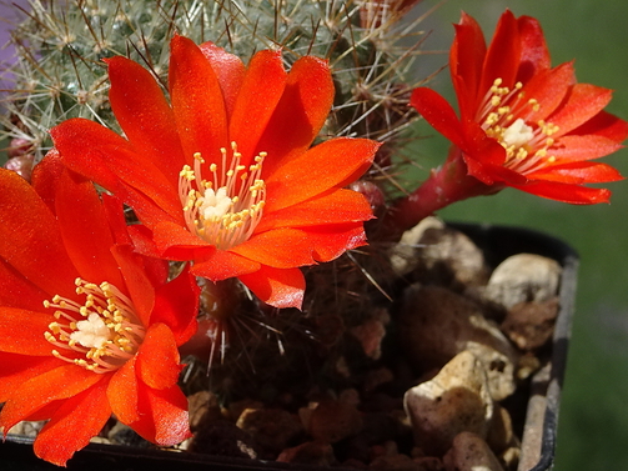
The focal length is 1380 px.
Question: Given the flower center seen at (222, 198) and the pebble seen at (453, 335), return the one closer to the camera.
Answer: flower center

Question: Grasp planning: width of the flower center seen at (222, 198) (metres)? Digits only.
Answer: 0.011

Question: Give your best guess for how wide the pebble seen at (453, 335) is. Measure in metres. Digits only.
Answer: 0.011

Question: What distance is there between the pebble seen at (453, 335) and the flower center seen at (222, 198) (metres)? Digits only.
Answer: 0.053

